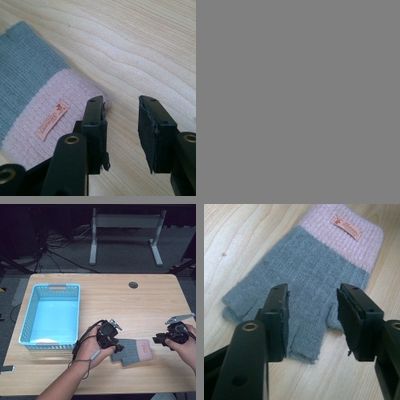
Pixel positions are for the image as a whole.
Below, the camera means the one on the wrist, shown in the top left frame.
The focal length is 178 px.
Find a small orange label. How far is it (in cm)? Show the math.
Position in the image: (52, 119)
Endpoints: (39, 136), (65, 102)
Size in pixels = √((65 − 39)² + (136 − 102)²) = 43 px
True size ≈ 3.2 cm
Depth = focal length × true size ÷ size in pixels = 178 × 3.2 ÷ 43 = 13.2 cm
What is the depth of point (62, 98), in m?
0.139
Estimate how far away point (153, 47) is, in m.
0.182
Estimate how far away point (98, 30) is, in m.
0.197
